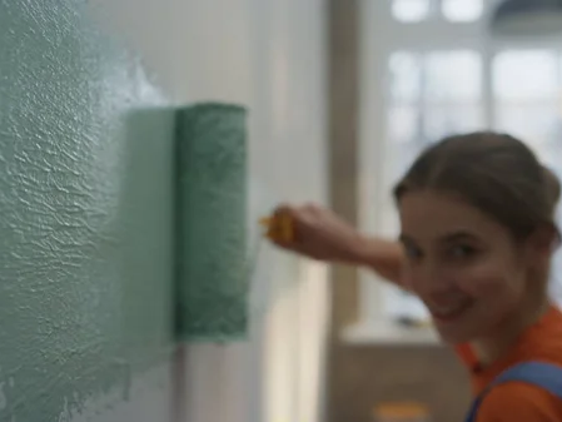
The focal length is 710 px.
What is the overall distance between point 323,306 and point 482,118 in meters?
1.00

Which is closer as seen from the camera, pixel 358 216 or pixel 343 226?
pixel 343 226

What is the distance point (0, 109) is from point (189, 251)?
33cm

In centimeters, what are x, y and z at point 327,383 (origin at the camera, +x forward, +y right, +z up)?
(241, 16, -59)

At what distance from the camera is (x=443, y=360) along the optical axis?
8.06ft

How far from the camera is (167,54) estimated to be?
0.60m

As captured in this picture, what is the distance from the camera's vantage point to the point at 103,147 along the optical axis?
456 mm

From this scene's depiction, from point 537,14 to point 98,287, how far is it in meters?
2.15

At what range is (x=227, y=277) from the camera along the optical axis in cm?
64

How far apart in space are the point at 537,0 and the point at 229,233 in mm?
1967

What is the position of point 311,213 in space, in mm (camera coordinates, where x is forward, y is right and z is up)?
(994, 42, -4)

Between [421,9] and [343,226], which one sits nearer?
[343,226]

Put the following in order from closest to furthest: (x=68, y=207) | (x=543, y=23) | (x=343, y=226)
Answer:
1. (x=68, y=207)
2. (x=343, y=226)
3. (x=543, y=23)

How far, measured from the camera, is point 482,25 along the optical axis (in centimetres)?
272

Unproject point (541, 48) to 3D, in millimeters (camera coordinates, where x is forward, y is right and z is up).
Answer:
(2682, 990, 619)

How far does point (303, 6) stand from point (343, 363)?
1267 mm

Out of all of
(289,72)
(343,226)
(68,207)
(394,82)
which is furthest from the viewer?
(394,82)

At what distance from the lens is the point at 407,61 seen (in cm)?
274

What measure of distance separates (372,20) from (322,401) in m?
1.44

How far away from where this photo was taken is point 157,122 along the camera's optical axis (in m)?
0.57

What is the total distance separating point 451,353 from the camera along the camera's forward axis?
245 centimetres

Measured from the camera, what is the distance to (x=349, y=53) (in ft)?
8.38
